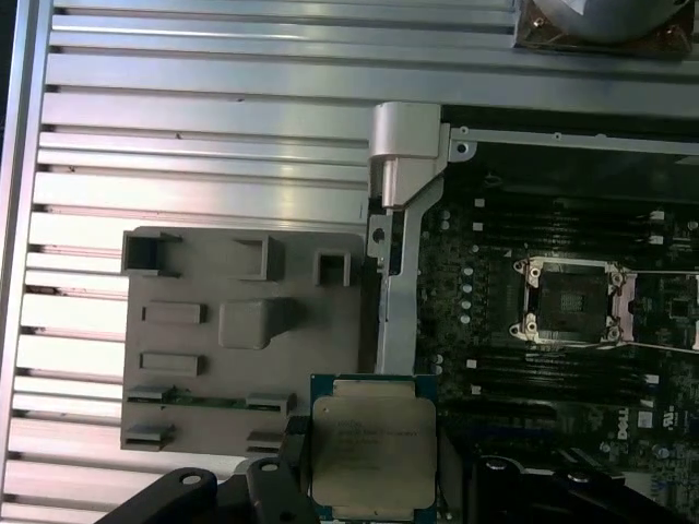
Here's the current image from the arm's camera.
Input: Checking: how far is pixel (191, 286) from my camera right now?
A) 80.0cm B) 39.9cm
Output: B) 39.9cm
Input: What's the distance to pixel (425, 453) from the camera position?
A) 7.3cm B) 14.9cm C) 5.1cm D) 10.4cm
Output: B) 14.9cm
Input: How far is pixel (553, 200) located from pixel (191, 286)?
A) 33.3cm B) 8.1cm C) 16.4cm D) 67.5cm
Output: A) 33.3cm
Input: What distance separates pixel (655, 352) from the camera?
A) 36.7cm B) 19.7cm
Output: A) 36.7cm
